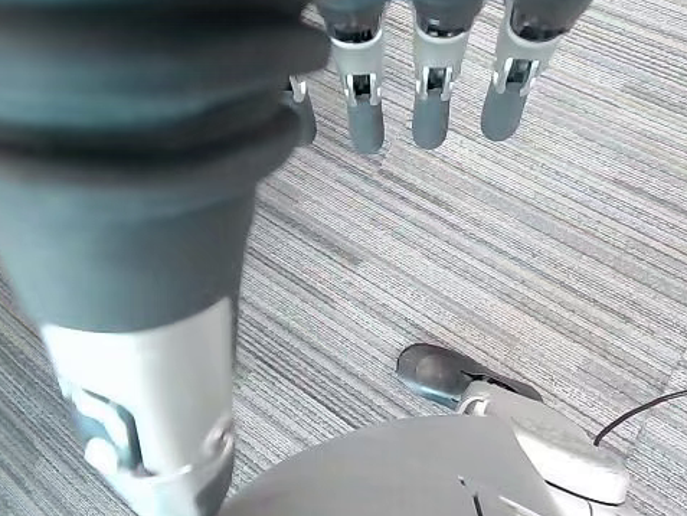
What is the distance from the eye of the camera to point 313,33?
6.1 centimetres

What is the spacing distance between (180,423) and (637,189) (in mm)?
649

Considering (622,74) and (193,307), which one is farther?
(622,74)

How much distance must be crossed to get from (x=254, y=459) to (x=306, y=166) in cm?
40.7

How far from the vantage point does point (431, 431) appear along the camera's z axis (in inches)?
7.22

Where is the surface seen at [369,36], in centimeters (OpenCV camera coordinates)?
(0.8, -6.9, 14.3)

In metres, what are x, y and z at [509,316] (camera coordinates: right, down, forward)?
(0.206, 0.073, 0.567)

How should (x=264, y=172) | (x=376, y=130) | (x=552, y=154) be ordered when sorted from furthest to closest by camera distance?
(x=552, y=154) > (x=376, y=130) > (x=264, y=172)

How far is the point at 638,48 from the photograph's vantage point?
61.3 centimetres

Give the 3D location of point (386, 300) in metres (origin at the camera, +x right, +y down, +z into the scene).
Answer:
(0.057, 0.056, 0.597)

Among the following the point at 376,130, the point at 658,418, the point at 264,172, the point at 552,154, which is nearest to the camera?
the point at 264,172

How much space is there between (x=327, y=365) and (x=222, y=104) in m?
0.564

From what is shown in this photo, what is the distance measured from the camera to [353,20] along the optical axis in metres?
0.132

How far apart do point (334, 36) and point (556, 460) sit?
27.7 centimetres

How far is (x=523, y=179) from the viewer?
604mm

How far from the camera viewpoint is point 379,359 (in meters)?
0.582

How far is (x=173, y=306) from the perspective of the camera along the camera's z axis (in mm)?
63

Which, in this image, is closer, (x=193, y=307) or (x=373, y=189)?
(x=193, y=307)

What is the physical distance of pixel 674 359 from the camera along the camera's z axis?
0.530 meters

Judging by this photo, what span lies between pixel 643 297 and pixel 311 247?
1.365 feet

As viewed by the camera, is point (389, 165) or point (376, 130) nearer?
point (376, 130)

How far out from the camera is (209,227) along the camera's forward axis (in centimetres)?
6.1

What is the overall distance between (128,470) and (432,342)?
528mm
